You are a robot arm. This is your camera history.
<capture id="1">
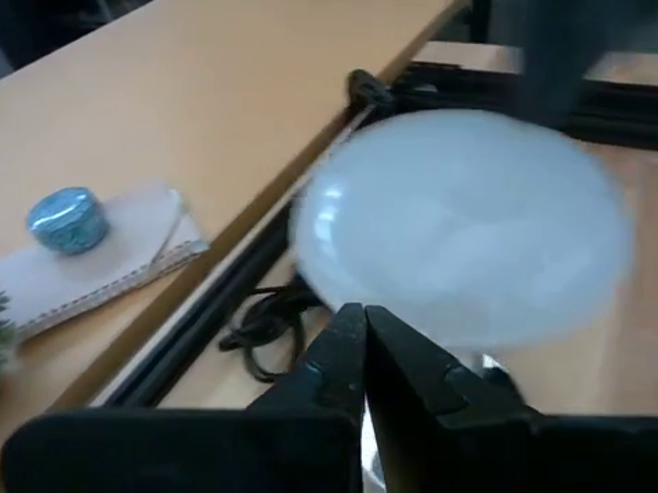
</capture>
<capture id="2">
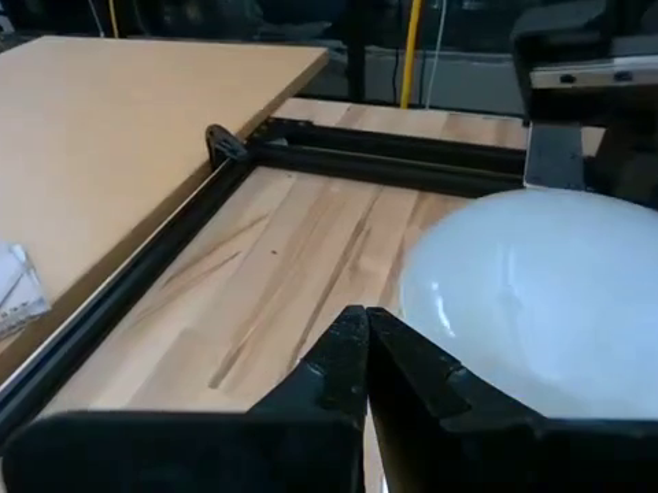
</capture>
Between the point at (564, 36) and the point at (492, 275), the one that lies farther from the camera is the point at (564, 36).
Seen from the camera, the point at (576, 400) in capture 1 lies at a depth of 247 millimetres.
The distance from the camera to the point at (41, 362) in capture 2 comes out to 289 millimetres.
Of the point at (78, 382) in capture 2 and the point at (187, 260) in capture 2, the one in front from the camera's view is the point at (78, 382) in capture 2.
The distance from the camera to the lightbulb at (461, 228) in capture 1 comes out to 141 millimetres.
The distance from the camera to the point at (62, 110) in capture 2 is 679 millimetres.
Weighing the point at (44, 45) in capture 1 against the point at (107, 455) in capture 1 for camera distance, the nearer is the point at (107, 455) in capture 1.
